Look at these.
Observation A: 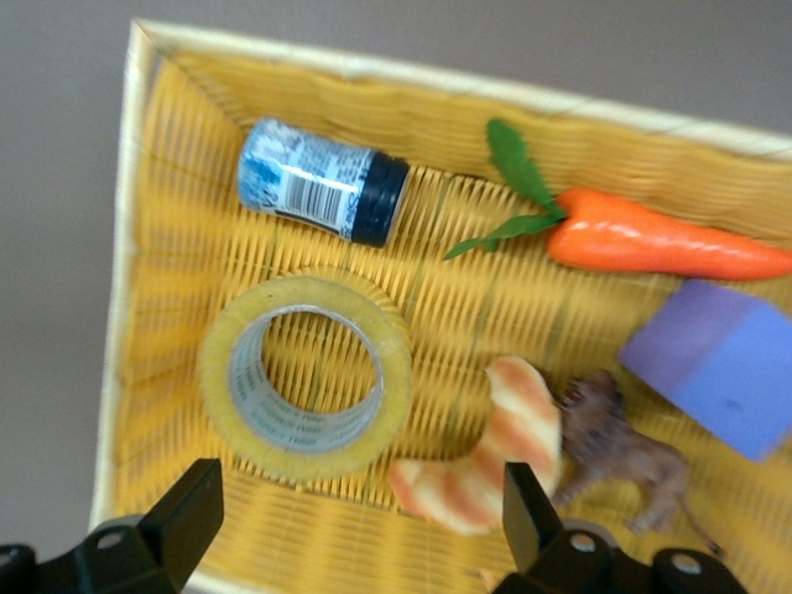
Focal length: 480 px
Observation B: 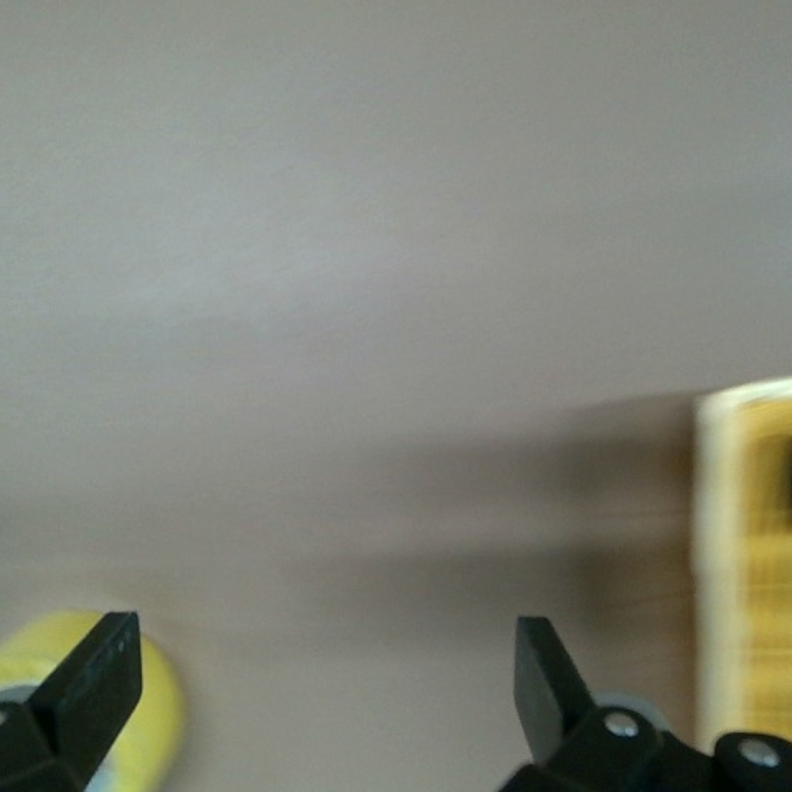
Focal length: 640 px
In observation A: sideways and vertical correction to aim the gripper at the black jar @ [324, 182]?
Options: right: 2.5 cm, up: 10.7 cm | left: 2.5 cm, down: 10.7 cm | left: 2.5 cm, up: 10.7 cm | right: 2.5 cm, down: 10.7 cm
left: 2.5 cm, up: 10.7 cm
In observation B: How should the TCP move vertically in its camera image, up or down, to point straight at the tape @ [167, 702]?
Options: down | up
down
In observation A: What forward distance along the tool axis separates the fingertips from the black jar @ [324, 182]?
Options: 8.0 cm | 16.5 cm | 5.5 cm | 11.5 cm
8.0 cm
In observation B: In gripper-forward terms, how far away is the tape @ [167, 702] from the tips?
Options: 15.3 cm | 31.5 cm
15.3 cm
